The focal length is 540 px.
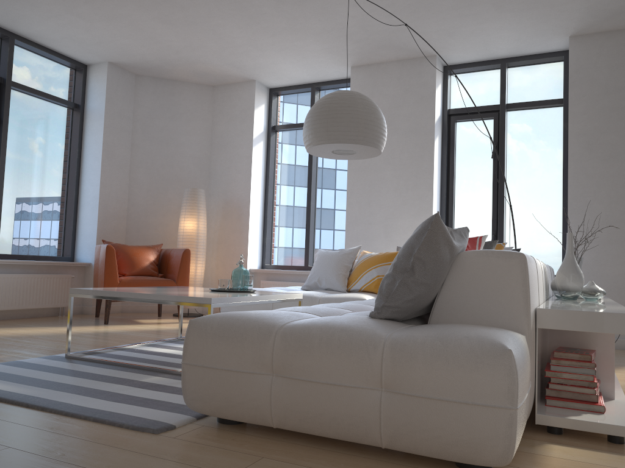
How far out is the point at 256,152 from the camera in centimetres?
690

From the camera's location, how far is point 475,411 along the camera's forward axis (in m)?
1.63

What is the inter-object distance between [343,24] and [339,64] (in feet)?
3.36

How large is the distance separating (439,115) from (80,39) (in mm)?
3991

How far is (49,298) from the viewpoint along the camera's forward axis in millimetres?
5791

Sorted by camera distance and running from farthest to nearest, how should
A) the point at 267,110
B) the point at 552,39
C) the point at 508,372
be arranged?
the point at 267,110
the point at 552,39
the point at 508,372

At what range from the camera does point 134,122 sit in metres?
6.81

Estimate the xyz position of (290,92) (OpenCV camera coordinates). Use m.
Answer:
(-0.29, -1.87, 7.16)

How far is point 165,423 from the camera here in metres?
2.07

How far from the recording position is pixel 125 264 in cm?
574

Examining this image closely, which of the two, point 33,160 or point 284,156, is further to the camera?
point 284,156

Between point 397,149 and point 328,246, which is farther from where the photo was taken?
point 328,246

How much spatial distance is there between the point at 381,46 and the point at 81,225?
4007mm

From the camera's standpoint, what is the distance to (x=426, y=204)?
228 inches

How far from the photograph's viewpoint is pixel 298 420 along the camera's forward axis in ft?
6.23

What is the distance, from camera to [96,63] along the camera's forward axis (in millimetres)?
6523

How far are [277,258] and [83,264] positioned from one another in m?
2.34

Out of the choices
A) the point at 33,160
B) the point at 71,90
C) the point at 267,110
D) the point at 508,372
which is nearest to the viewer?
the point at 508,372

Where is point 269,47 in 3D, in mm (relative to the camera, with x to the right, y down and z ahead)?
(-464, -2019, 5842)

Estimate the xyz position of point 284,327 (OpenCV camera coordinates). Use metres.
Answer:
(-0.10, 0.34, 1.99)

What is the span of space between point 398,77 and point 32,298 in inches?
181

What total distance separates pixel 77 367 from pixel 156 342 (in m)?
1.01

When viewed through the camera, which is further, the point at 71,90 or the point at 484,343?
the point at 71,90
